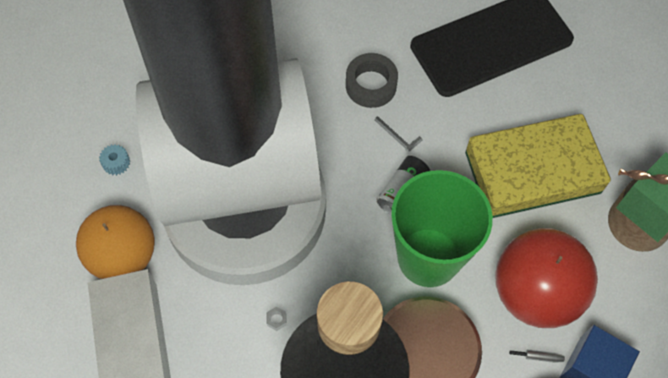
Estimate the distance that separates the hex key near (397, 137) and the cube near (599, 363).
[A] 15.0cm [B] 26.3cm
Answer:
B
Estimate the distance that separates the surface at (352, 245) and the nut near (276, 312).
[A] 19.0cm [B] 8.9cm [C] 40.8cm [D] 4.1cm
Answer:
B
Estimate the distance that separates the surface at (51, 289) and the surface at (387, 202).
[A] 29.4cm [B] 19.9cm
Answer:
A
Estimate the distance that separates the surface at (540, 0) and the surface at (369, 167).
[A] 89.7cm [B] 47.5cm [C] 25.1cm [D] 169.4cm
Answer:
C
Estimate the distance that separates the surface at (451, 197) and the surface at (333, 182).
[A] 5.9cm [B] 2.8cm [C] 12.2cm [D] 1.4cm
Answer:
C
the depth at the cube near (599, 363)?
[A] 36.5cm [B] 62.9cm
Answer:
B
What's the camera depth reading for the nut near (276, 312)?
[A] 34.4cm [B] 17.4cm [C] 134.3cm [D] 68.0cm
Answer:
D
